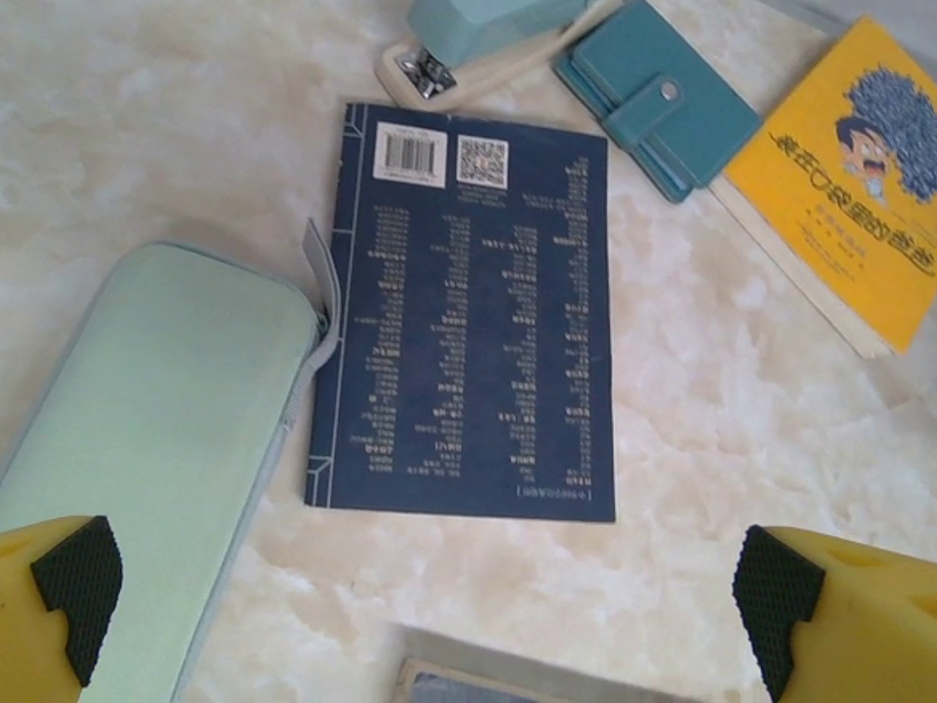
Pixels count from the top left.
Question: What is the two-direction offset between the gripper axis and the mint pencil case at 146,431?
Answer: Left 9.1 centimeters, down 4.8 centimeters.

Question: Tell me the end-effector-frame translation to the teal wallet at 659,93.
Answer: Right 12.6 centimeters, up 3.5 centimeters, forward 29.5 centimeters.

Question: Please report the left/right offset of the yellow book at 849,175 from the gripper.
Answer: Right 25.6 centimeters.

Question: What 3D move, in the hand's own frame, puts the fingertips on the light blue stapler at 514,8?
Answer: Right 3.7 centimeters, up 7.6 centimeters, forward 23.4 centimeters.

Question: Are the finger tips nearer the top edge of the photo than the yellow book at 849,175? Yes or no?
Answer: No.

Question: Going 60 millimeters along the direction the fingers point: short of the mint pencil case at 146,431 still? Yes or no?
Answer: Yes.

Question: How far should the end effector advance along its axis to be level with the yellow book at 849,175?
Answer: Around 31.3 centimeters.

